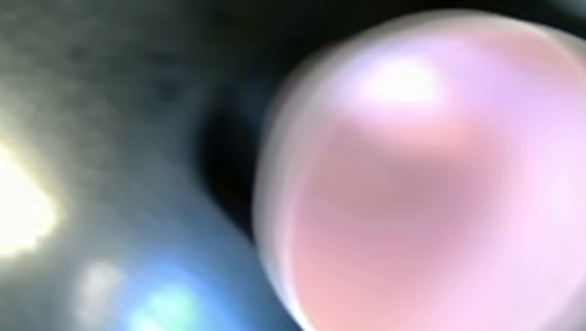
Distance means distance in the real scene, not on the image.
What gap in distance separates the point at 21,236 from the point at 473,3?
151mm

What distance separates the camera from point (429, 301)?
146 millimetres

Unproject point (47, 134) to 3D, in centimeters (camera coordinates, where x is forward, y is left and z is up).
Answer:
(20.6, 7.2, 0.9)

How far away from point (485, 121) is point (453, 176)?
1.2 cm

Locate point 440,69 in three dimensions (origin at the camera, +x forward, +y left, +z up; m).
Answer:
(0.135, -0.026, 0.017)

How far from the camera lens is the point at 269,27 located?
0.211m

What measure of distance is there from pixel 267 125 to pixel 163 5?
0.046 m

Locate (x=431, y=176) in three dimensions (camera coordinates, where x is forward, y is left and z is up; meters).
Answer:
(0.143, -0.027, -0.002)

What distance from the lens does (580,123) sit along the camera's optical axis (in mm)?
141

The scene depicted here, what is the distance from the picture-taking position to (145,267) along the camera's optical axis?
0.219 m

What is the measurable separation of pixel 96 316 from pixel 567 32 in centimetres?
16.8

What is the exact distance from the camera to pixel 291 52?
0.213m

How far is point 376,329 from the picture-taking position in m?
0.142

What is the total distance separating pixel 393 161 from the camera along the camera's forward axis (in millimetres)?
140

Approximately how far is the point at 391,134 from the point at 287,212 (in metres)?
0.025

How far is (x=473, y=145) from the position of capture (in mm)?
143

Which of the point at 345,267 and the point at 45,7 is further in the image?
the point at 45,7

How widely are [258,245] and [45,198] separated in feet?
0.218

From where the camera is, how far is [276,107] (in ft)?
0.707

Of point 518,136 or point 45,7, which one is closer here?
point 518,136

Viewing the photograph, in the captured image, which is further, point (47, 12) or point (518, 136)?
point (47, 12)
